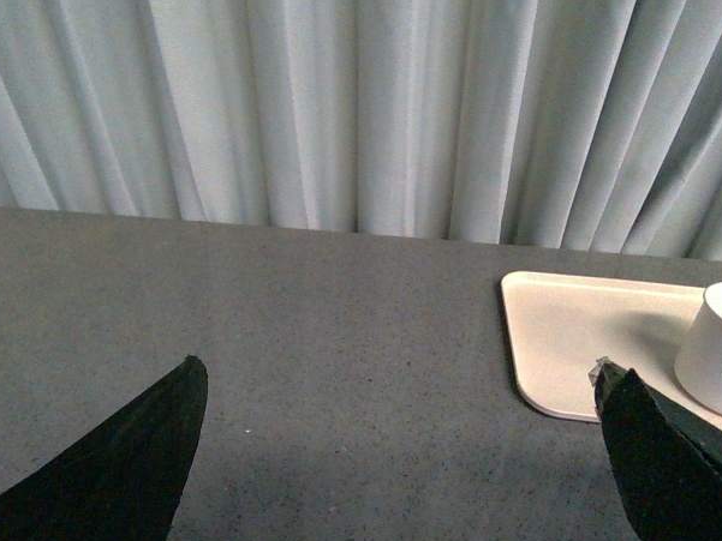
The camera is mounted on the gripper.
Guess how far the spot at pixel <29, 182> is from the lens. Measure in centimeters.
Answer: The spot at pixel <29, 182> sits about 70.4cm away.
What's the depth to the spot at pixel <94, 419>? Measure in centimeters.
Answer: About 38.6cm from the camera.
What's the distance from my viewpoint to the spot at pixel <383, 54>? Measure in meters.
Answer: Close to 0.545m.
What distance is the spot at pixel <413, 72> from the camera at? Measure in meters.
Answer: 0.561m, roughly.
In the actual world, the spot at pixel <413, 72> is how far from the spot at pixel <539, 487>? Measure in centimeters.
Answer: approx 45.0cm
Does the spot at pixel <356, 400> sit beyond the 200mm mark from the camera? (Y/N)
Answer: Y
